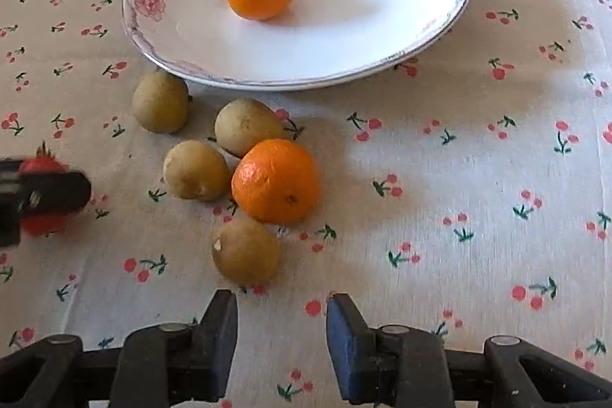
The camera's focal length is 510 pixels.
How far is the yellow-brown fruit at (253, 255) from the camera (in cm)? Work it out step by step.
Actual span: about 2.8 cm
Opposite edges: (214, 235), (280, 270)
Apparent span = sqrt((280 - 214)^2 + (270 - 235)^2) = 75 px
Distance = focal length * actual span / apparent span = 510 * 2.8 / 75 = 19.0 cm
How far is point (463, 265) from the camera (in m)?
0.19
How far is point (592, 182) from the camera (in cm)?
19.3
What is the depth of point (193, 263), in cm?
20.9
